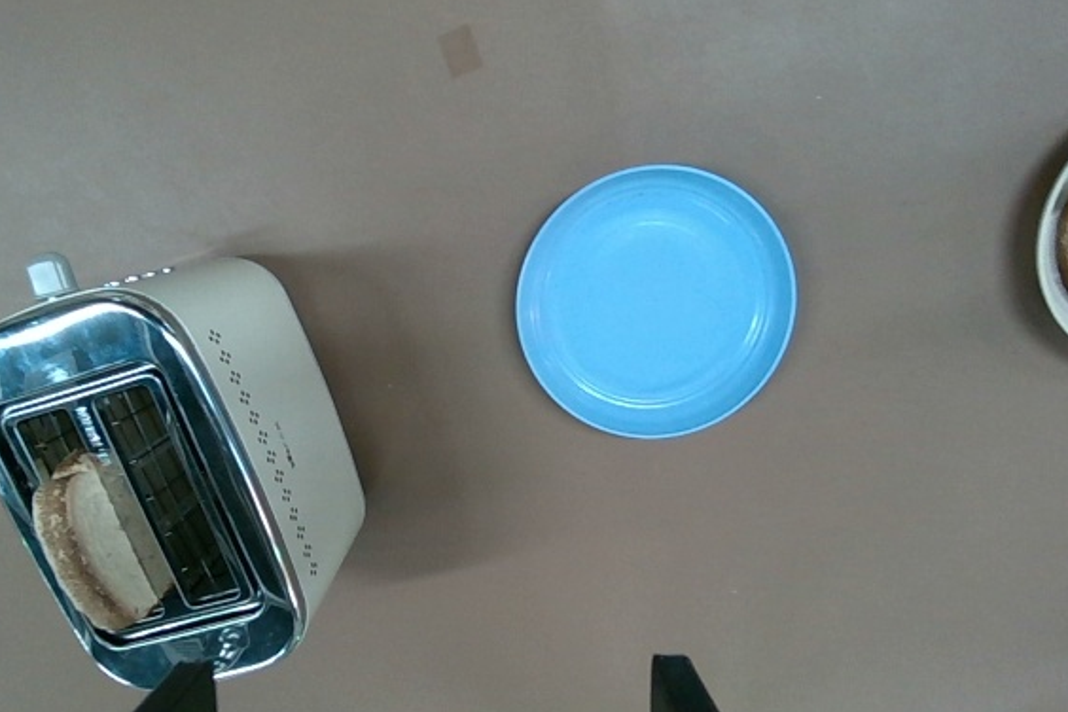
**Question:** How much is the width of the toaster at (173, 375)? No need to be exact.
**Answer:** About 215 mm.

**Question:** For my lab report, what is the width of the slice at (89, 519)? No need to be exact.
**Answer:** About 58 mm.

